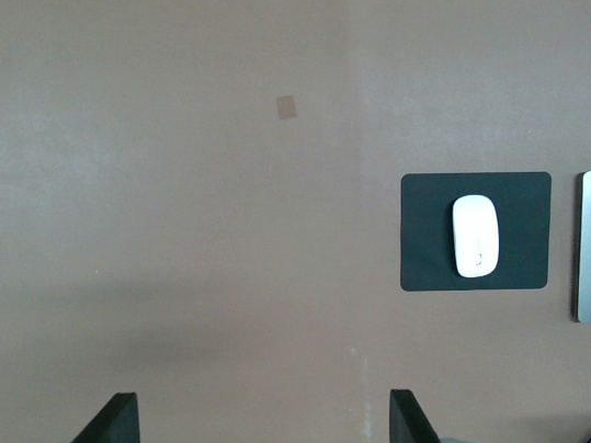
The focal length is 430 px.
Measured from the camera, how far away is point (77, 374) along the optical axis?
0.596 metres

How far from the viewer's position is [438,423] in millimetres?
603

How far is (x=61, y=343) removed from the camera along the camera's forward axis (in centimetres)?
59.3

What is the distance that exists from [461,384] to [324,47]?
0.505 metres

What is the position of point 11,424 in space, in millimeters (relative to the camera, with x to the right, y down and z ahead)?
(-414, 297, 600)

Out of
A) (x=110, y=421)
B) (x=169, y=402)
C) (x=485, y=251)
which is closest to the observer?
(x=110, y=421)

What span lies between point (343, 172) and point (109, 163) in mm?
319

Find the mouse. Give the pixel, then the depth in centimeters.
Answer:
(476, 236), 56.1 centimeters

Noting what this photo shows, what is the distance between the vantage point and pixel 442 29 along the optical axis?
1.864ft

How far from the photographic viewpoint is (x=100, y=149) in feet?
1.892

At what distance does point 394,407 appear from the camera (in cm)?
13.9

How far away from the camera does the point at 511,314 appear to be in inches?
23.36

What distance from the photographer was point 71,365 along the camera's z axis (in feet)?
1.953

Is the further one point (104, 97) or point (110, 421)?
point (104, 97)

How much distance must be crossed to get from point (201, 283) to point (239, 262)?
0.202ft

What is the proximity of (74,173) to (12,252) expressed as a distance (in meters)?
0.143

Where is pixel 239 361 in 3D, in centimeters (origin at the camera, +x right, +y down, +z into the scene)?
(-8.0, 19.9, 59.6)
